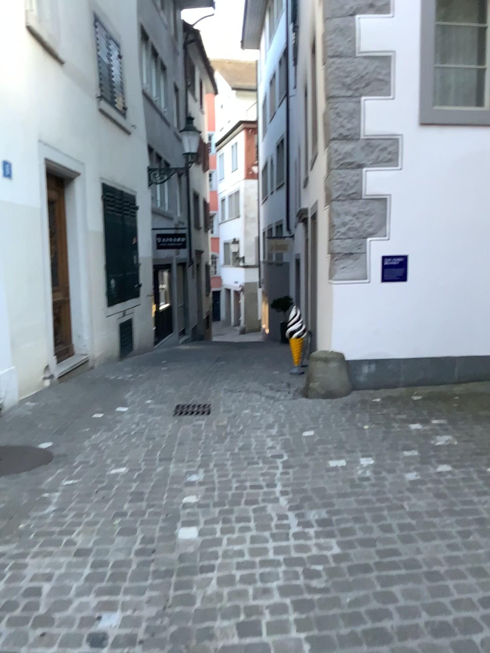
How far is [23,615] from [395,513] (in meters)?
1.82

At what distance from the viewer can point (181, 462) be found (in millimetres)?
3885

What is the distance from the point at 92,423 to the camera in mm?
4922

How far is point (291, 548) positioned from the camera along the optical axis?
256 cm

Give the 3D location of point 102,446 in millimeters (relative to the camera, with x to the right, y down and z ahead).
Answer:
(-1114, 999, 4270)

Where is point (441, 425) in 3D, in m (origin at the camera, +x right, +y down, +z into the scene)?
(1.60, 0.87, 4.41)

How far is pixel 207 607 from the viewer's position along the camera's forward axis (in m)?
2.13

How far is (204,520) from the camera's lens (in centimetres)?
291

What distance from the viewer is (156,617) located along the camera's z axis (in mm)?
2072

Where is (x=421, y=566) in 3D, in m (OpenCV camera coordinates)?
(0.76, 1.06, 2.33)

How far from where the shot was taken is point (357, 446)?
13.1 feet

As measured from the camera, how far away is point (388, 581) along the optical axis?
224 centimetres

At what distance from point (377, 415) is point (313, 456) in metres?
1.25

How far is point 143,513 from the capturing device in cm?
304

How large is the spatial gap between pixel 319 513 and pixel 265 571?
0.63m
